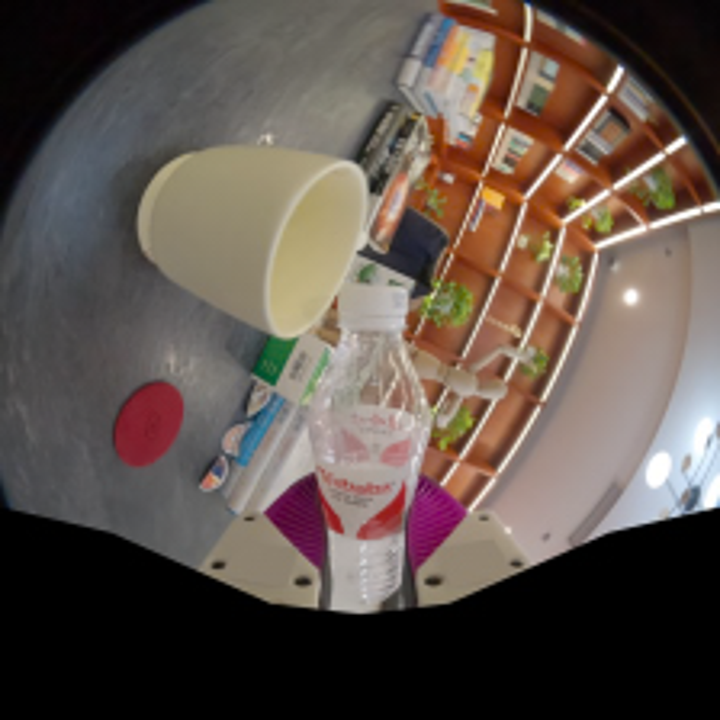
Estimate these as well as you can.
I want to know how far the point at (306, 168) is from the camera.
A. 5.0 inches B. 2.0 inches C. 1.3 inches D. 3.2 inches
D. 3.2 inches
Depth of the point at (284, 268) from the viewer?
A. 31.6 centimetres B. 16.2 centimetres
B. 16.2 centimetres
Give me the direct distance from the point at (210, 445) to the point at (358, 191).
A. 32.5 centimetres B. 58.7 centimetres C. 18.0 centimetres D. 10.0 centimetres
A. 32.5 centimetres
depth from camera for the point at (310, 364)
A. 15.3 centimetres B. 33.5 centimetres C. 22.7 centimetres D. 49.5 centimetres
B. 33.5 centimetres
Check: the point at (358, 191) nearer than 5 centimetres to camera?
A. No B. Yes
A. No
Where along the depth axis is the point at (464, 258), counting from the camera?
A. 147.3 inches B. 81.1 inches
B. 81.1 inches
